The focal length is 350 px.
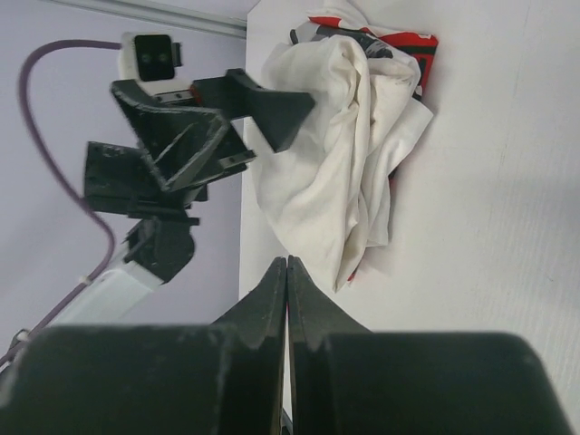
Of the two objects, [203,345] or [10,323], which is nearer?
[203,345]

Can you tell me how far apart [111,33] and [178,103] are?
20.00 inches

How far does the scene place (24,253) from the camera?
689 millimetres

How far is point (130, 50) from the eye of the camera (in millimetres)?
320

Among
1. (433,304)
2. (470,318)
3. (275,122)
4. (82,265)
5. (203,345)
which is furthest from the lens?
(82,265)

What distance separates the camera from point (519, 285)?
9.09 inches

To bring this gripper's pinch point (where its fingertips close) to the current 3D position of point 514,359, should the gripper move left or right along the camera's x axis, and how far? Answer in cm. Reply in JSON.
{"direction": "right", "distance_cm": 2.2}

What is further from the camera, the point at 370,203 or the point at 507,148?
the point at 370,203

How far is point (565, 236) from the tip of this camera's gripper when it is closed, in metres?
0.173

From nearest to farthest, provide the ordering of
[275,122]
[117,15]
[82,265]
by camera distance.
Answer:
[275,122] → [117,15] → [82,265]

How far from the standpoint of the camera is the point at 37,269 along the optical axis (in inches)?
27.74

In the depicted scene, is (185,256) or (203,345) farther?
(185,256)

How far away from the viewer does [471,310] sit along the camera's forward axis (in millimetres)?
265

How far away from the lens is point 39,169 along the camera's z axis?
0.672 meters

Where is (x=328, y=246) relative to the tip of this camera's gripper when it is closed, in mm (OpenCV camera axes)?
(36, 4, 177)

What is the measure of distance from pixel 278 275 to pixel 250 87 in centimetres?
27.9

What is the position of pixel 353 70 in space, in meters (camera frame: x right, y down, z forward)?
(0.049, -0.118, 0.273)

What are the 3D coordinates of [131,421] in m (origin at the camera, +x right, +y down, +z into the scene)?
(-0.013, 0.016, 0.028)

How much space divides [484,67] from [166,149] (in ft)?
0.797

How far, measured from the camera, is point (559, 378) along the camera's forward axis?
8.32 inches

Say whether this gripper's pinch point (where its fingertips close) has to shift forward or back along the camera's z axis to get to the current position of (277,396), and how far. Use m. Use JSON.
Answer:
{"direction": "back", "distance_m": 0.091}

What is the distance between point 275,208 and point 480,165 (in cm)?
22.6

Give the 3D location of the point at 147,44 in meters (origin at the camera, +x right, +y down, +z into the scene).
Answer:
(-0.134, -0.166, 0.328)

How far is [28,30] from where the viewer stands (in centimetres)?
62.2

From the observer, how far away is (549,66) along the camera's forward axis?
0.211 metres

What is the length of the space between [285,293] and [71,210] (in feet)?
2.471

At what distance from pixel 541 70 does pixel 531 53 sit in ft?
0.045
